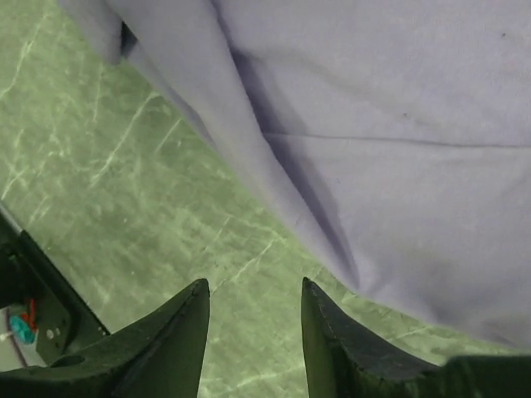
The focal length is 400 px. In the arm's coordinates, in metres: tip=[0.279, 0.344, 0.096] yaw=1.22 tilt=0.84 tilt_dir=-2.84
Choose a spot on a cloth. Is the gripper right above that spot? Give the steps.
Cloth: pixel (406, 131)
Where the gripper would land: (339, 247)
Gap right in the image: about 0.029 m
Gap up in the image: about 0.058 m
Image right, in the arm's axes = (cos(yaw), sin(yaw)) = (cos(1.22), sin(1.22)) = (0.344, 0.939)
Image up, in the arm's axes = (-sin(yaw), cos(yaw)) = (-0.939, 0.344)
Move = gap right * image right + gap up * image up = 0.029 * (0.344, 0.939) + 0.058 * (-0.939, 0.344) = (-0.044, 0.047) m
Target = tip + move = (0.279, 0.344) + (-0.044, 0.047) = (0.235, 0.391) m
Length of the move = sqrt((-0.044)^2 + 0.047^2) = 0.064 m
Lined up (within 0.02 m)? 0.064 >= 0.02, so no
